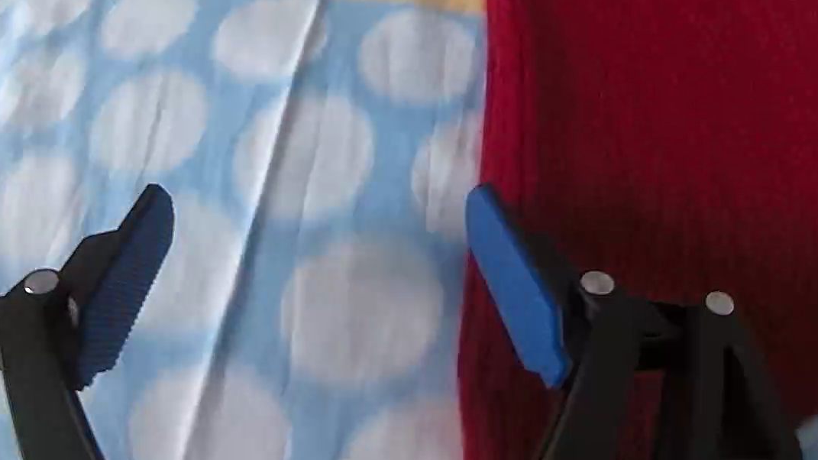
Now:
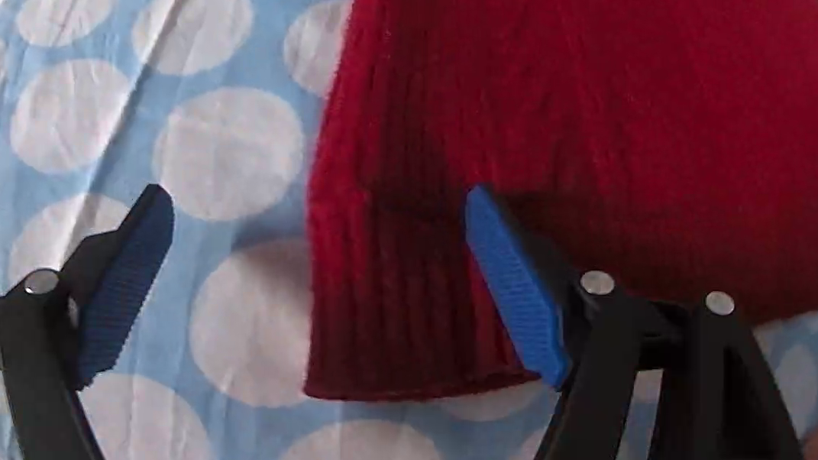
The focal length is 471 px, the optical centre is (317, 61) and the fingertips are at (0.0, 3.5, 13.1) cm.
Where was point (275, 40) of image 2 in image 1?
[401, 171]
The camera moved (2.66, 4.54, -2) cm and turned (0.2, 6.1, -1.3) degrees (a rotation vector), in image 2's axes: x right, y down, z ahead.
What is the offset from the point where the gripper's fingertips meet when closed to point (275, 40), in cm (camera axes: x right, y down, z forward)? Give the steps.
In image 1: (401, 171)
Lens distortion: small
With the camera's turn undone = (401, 171) rotated by (-0.2, -6.1, 1.3) degrees = (348, 173)
Parallax in y = 173 - 40 = 133 px
Pixels from centre = 173 - 61 = 112 px
Depth = (focal length * move down - pixels from centre * move ahead) / parallax = (471 * 4.54 - 112 * (-2)) / 133 = (2138.34 - (-224)) / 133 = 2362.34 / 133 = 17.8 cm
Right of the camera = (x - centre x) * depth / focal length = (275 - 317) * 17.8 / 471 = -1.6 cm
Down from the camera = (y - centre y) * depth / focal length = (40 - 61) * 17.8 / 471 = -0.8 cm
Offset = (right, down, depth) - fingertips = (-1.6, -0.8, 17.8) - (0.0, 3.5, 13.1) = (-1.6, -4.3, 4.7) cm
Between the fingers? no
